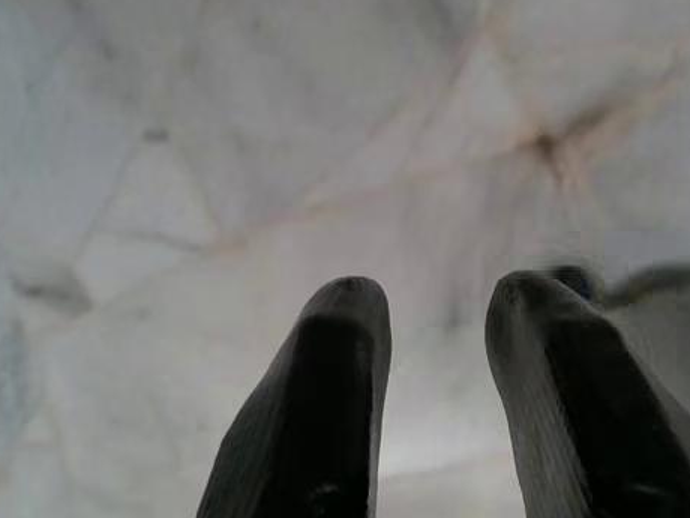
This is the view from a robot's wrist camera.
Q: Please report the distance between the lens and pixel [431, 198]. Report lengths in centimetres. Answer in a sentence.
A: Pixel [431, 198] appears at a camera distance of 68.2 centimetres.
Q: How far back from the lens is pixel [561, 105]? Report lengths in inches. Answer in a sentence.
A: The depth of pixel [561, 105] is 25.3 inches.
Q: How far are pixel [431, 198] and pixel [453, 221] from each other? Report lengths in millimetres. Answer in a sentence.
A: Pixel [431, 198] and pixel [453, 221] are 36 millimetres apart.
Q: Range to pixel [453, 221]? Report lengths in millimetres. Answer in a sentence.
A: The distance from the camera to pixel [453, 221] is 674 millimetres.
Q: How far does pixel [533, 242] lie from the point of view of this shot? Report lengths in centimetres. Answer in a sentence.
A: From where the picture was taken, pixel [533, 242] is about 64.7 centimetres away.
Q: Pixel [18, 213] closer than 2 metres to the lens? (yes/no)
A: yes
